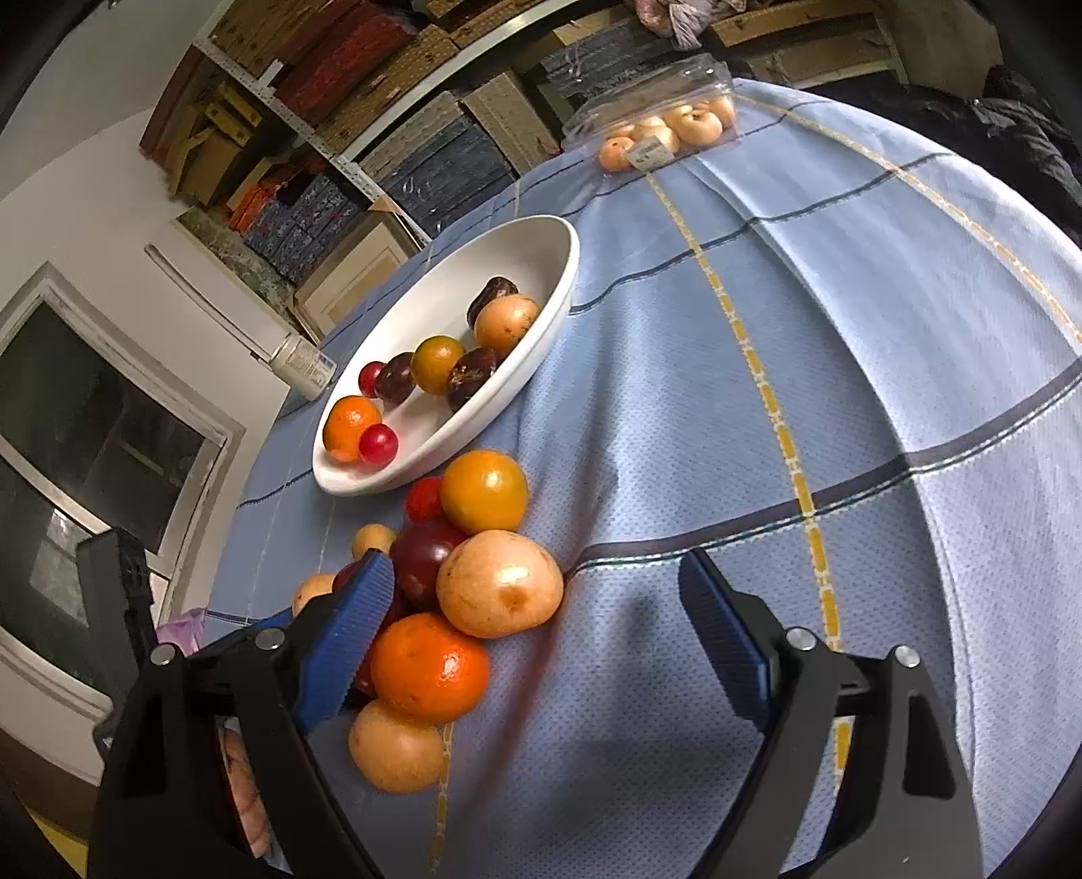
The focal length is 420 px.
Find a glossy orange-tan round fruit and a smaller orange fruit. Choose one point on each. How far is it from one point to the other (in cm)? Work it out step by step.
Glossy orange-tan round fruit: at (430, 669), depth: about 12.6 cm
Smaller orange fruit: at (482, 489), depth: about 16.5 cm
Difference across the image: about 6.2 cm
Depth difference = 16.5 - 12.6 = 3.9 cm
Straight-line distance = sqrt(difference across the image^2 + depth difference^2) = sqrt(6.2^2 + 3.9^2) = 7.3 cm
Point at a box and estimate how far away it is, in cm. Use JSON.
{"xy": [498, 105], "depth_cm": 94.6}
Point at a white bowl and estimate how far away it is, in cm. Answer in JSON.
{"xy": [535, 251], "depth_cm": 29.3}
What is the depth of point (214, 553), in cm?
98.2
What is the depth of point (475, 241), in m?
0.342
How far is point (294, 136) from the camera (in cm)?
115.6
